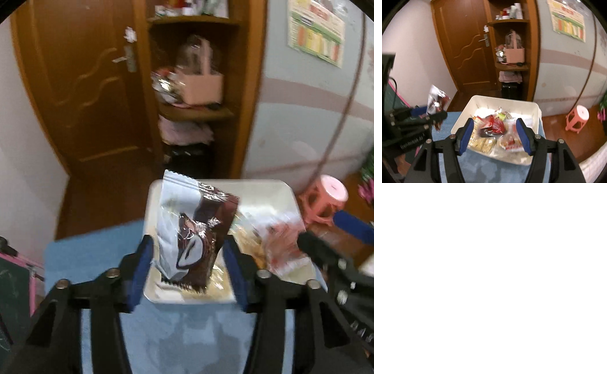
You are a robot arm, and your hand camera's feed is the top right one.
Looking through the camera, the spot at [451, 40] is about 1018 millimeters away.
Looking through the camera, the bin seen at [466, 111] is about 382 millimeters away.
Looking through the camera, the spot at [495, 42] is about 1020 millimeters away.
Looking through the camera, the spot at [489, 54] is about 1182 millimeters away.
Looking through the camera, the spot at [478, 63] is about 1307 millimeters away.
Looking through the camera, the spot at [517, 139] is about 232 millimeters away.
